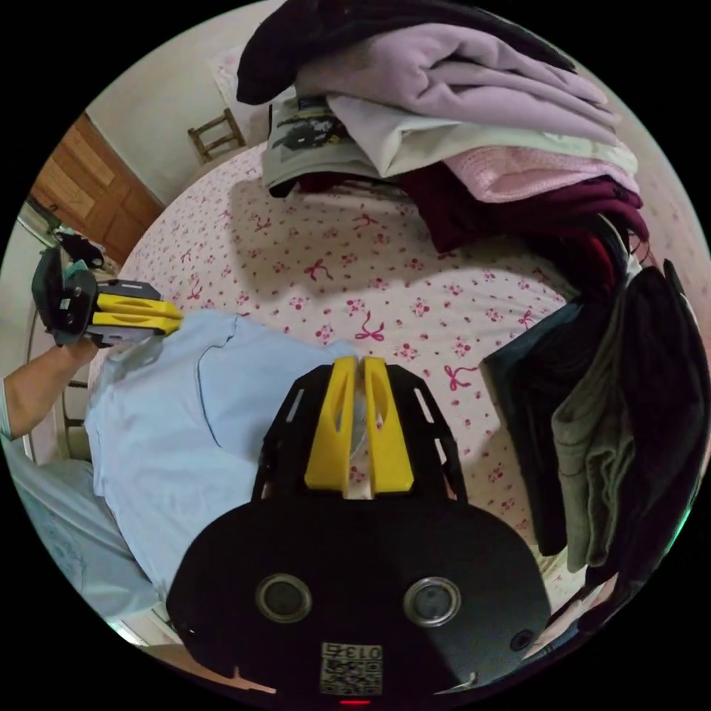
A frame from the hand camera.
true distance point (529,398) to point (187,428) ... 35.8 cm
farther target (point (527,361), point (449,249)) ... Point (449,249)
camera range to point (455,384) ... 18.3 cm
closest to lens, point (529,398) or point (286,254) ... Point (529,398)
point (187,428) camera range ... 18.8 cm
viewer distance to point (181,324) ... 21.2 cm
